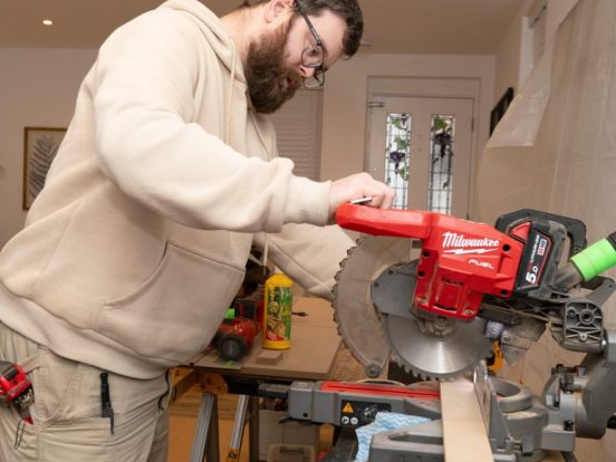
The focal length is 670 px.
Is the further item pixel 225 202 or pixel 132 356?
pixel 132 356

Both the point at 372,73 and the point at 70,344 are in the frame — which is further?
the point at 372,73

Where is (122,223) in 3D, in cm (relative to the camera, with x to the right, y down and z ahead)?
(-33, -1, 119)

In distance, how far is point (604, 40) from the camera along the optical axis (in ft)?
5.87

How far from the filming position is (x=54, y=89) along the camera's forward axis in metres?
6.36

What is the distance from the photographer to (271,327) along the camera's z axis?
2.22 metres

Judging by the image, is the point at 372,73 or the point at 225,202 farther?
the point at 372,73

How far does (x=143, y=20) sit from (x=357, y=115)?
4982 mm

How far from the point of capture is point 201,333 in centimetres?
133

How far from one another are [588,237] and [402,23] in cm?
361

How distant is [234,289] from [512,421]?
2.05 feet

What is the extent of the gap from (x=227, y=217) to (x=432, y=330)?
37 cm

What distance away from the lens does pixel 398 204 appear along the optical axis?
606 centimetres

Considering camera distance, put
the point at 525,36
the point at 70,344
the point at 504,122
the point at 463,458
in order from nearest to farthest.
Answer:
the point at 463,458 < the point at 70,344 < the point at 504,122 < the point at 525,36

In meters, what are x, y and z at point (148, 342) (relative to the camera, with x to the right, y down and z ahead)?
(-0.30, 0.21, 1.24)

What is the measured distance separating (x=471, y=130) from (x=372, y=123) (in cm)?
89

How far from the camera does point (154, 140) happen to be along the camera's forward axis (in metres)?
0.90

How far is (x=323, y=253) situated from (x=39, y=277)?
62 cm

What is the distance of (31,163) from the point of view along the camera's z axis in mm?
6383

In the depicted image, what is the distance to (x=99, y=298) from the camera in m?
1.19

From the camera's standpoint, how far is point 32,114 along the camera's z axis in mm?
6359

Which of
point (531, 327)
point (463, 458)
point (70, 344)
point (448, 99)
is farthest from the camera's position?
point (448, 99)

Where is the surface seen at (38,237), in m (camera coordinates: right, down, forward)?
(-0.49, 0.01, 1.21)
